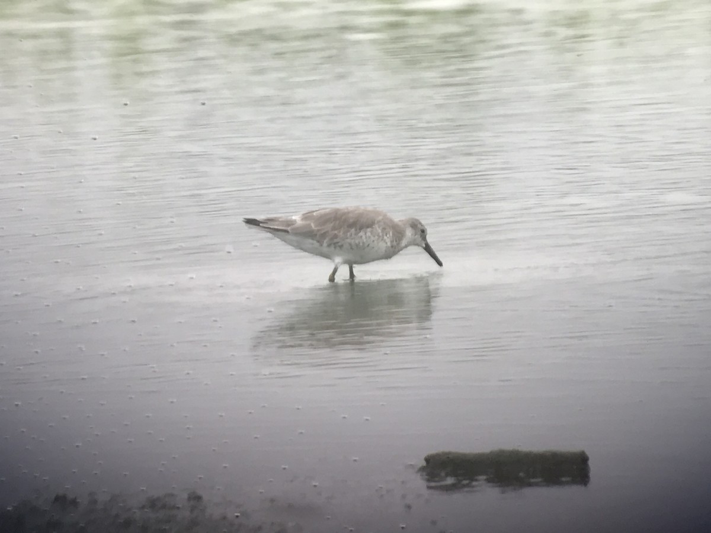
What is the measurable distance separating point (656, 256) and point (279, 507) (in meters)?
8.02

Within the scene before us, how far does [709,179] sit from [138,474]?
37.3 feet

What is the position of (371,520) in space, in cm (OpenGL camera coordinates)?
(7, -116, -1100)

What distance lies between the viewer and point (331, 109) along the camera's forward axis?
2877 centimetres

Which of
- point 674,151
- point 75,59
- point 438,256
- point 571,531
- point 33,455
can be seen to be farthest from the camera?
point 75,59

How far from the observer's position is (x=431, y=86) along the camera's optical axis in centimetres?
3059

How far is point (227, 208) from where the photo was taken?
22.4 m

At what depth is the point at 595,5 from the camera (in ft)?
132

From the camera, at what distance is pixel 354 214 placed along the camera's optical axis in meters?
19.8

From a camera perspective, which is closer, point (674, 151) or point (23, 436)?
point (23, 436)

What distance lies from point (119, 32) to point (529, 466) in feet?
95.1

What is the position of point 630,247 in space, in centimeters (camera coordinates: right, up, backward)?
(219, 15, -1928)

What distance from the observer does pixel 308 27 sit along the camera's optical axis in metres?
38.4

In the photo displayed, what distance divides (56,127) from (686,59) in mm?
8489

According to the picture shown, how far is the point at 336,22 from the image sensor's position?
1544 inches

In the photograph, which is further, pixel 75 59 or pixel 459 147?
pixel 75 59

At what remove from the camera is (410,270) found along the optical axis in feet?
65.0

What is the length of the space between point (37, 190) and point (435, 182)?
4127 millimetres

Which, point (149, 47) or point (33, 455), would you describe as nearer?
point (33, 455)

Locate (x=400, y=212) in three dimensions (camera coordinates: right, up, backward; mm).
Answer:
(408, 482, -21734)

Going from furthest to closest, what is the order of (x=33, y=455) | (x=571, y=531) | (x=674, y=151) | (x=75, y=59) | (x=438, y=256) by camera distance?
(x=75, y=59), (x=674, y=151), (x=438, y=256), (x=33, y=455), (x=571, y=531)

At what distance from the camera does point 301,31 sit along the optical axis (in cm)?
3787

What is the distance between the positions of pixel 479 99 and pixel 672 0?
1287cm
